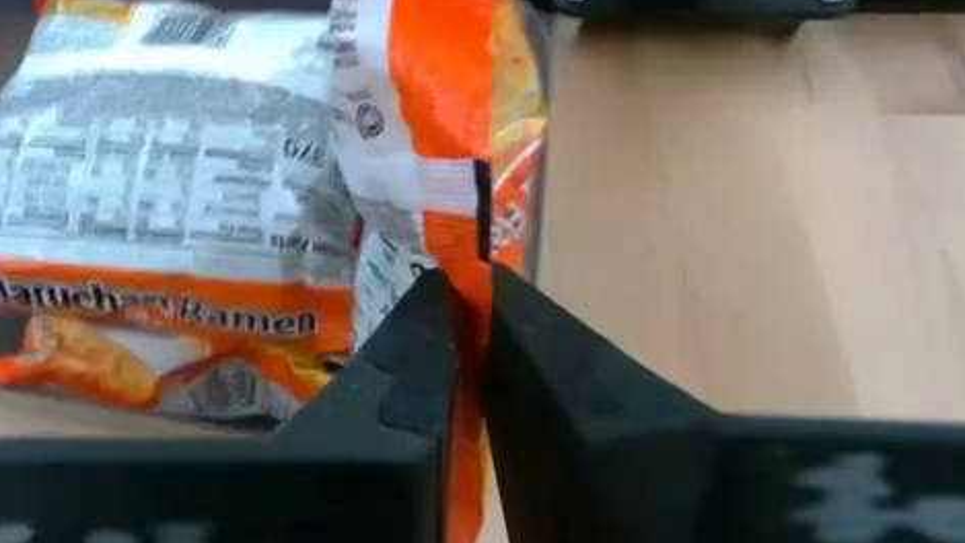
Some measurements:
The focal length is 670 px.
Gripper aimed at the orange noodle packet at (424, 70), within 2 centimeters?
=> Nope.
